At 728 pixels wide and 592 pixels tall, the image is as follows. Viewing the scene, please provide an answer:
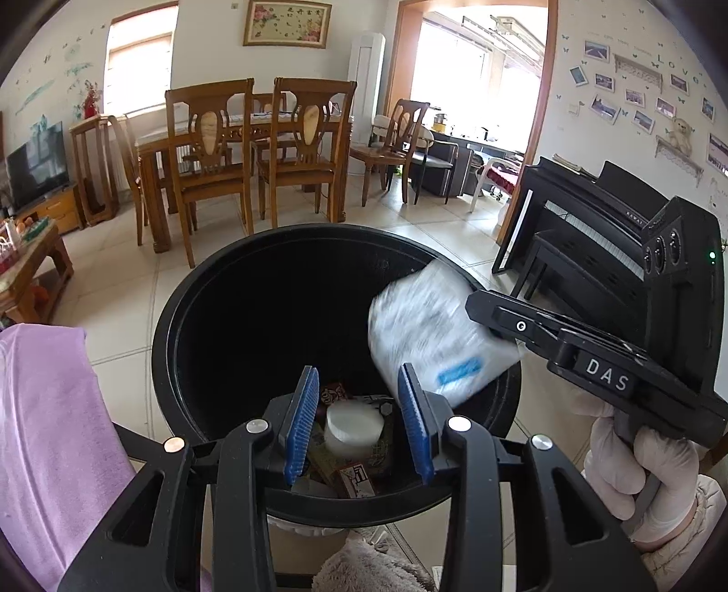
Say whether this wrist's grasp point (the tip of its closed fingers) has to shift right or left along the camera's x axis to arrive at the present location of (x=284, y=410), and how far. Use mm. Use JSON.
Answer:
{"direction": "left", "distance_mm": 25}

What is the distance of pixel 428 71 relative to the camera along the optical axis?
9.045 ft

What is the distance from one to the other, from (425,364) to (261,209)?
2039mm

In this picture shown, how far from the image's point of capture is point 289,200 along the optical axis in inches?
88.97

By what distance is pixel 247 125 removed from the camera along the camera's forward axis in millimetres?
1099

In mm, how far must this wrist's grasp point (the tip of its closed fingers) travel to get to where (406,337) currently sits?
79

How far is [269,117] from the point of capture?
1328mm

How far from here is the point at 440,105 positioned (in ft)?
10.310

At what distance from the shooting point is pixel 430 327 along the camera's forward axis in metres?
0.190

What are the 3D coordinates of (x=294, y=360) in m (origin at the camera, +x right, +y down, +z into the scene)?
(-0.082, 0.073, 0.355)

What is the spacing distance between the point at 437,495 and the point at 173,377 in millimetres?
163

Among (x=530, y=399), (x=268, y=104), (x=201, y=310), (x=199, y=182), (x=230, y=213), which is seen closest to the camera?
(x=201, y=310)

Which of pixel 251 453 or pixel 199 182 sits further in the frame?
pixel 199 182

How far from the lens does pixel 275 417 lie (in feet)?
0.276

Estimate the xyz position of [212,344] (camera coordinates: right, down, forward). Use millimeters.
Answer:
(-126, 34, 219)

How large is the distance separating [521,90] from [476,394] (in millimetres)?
4921

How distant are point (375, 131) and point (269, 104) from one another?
1235 millimetres

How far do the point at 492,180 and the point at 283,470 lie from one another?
119.14 inches

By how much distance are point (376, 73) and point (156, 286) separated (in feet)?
10.137

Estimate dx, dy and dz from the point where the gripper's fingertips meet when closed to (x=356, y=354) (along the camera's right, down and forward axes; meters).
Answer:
(-0.001, 0.034, 0.254)

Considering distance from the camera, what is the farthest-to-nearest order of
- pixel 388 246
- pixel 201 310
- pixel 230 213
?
pixel 230 213, pixel 388 246, pixel 201 310

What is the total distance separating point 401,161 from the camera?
2.248m

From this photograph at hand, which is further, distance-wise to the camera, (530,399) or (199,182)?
(199,182)

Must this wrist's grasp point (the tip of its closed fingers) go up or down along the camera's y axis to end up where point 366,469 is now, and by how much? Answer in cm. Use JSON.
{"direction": "down", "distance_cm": 16.0}

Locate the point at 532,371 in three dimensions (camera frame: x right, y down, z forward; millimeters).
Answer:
(824, 316, 1115)

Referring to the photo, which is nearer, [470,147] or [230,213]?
[230,213]

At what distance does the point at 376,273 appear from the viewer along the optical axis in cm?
32.4
